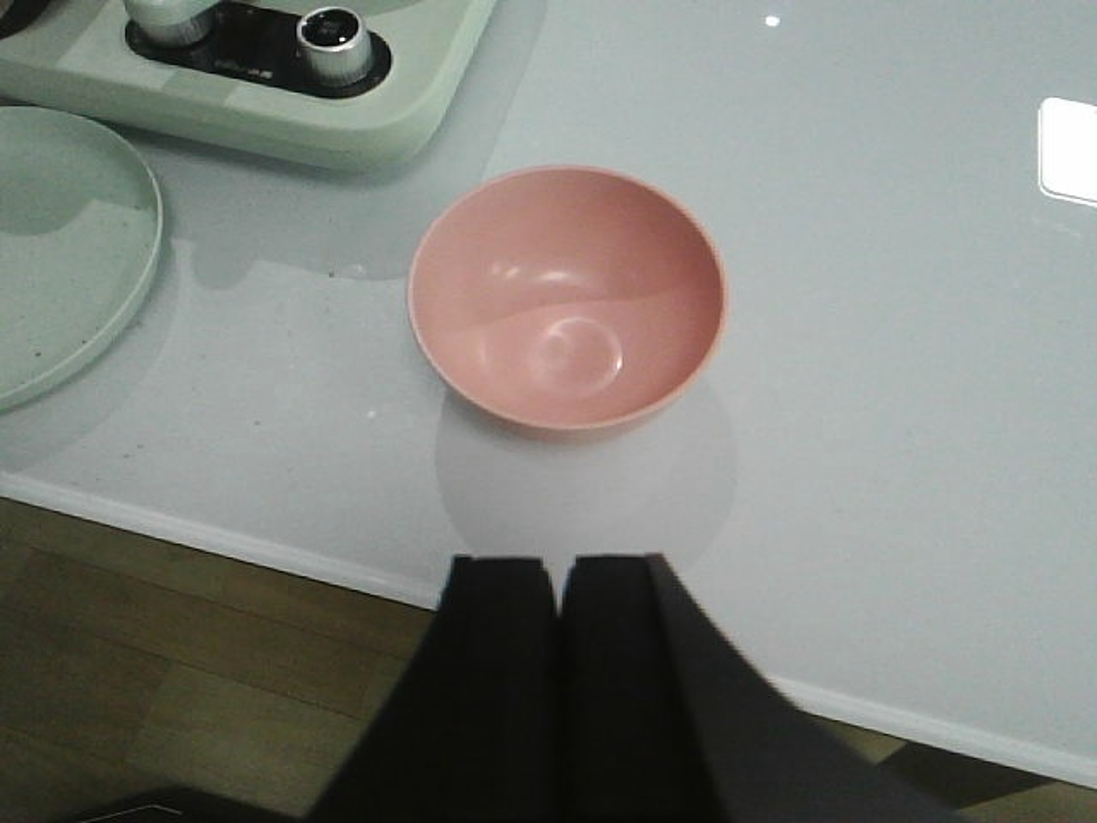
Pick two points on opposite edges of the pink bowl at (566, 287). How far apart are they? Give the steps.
True size: about 13.4 cm
Edges: (408, 298), (725, 298)
Apparent size = 725 - 408 = 317 px
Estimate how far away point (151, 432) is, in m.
0.385
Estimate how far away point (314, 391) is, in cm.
39.7
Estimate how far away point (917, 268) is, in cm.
43.5
